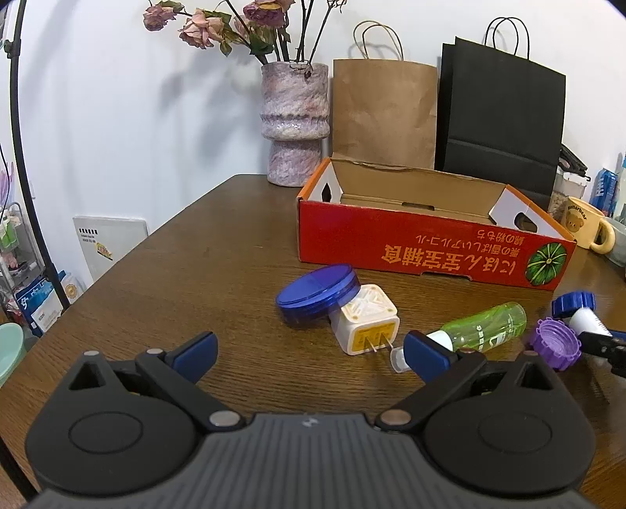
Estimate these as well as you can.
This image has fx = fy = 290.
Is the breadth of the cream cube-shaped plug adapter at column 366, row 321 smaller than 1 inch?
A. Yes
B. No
B
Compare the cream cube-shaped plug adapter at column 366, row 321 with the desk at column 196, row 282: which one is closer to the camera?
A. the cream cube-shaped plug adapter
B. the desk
A
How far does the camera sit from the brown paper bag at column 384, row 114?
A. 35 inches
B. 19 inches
B
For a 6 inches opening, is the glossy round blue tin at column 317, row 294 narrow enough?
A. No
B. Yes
B
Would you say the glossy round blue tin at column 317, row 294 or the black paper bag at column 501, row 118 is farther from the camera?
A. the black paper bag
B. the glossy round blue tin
A
